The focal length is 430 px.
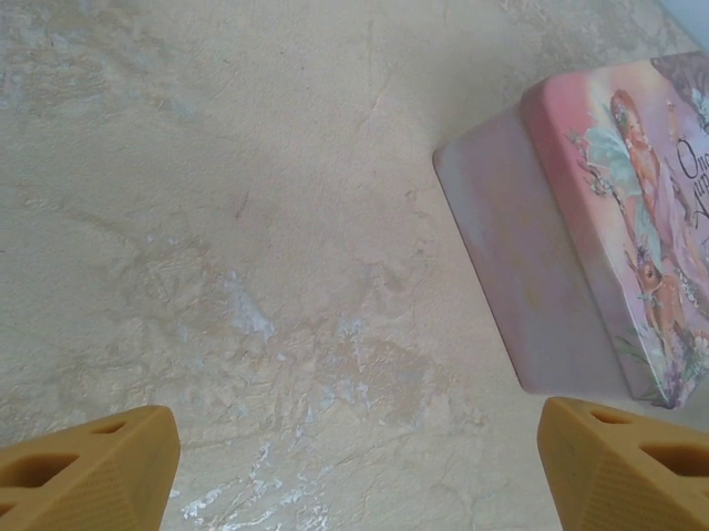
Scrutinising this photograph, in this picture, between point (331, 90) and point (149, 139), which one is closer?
point (149, 139)

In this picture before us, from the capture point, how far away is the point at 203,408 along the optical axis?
7.15 inches

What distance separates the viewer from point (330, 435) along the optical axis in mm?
208

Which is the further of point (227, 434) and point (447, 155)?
point (447, 155)

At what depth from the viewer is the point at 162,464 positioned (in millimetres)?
88

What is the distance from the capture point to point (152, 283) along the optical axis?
0.592 feet

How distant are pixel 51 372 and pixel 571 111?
25.6 centimetres

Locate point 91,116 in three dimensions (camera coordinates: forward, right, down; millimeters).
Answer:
(181, -109, -62)

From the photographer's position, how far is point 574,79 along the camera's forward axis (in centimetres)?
22.2

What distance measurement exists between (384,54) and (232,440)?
24.0 centimetres

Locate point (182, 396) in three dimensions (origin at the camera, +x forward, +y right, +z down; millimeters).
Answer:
(178, -70, 56)

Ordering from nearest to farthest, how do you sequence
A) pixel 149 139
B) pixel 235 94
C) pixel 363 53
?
pixel 149 139
pixel 235 94
pixel 363 53

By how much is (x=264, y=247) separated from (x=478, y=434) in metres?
0.17

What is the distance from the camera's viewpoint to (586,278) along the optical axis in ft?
0.72

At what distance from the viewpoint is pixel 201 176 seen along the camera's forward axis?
0.20 metres

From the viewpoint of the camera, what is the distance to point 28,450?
0.236 feet

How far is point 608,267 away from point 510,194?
0.06 metres
